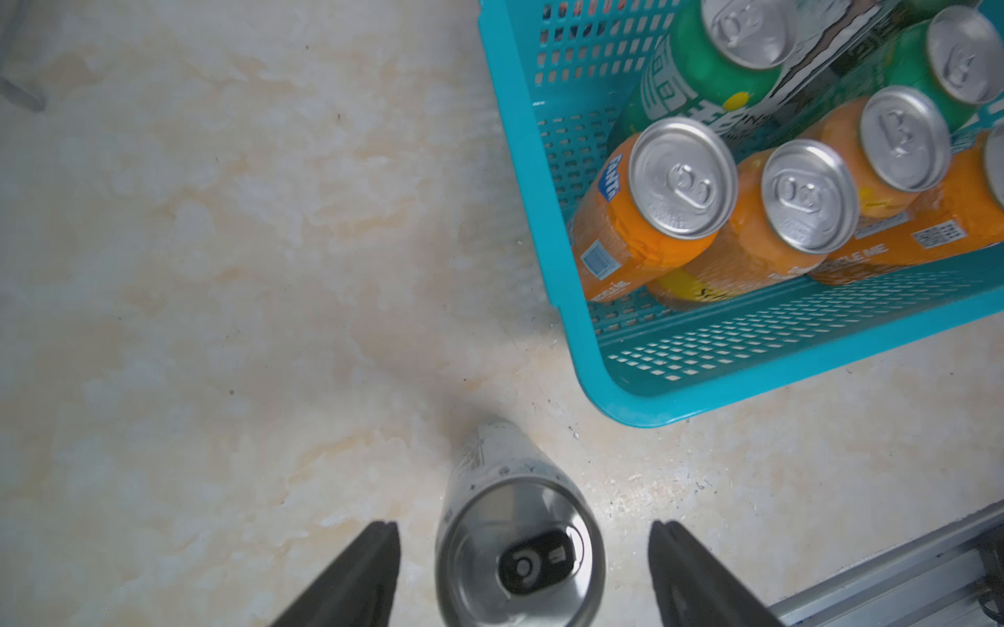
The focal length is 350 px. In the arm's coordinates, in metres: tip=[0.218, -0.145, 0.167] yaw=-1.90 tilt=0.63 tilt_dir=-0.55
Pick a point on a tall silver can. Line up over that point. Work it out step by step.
Tall silver can: pixel (518, 558)
Where the gripper would land: (504, 506)
Gap right in the picture ≈ 0.005 m
Gap up in the picture ≈ -0.013 m
Picture right, in the arm's axes = (cos(yaw), sin(yaw)) = (cos(-1.90), sin(-1.90)) = (-0.323, -0.946)
Picture up, in the arm's axes = (-sin(yaw), cos(yaw)) = (0.946, -0.323)
Move = gap right × picture right + gap up × picture up = 0.005 × (-0.323, -0.946) + (-0.013) × (0.946, -0.323) = (-0.014, -0.001) m
Goal = tip + move = (0.218, -0.145) + (-0.014, -0.001) = (0.204, -0.146) m
Distance to move = √((-0.014)² + (-0.001)²) = 0.014 m
Already lined up (within 0.02 m)? 0.014 < 0.02, so yes
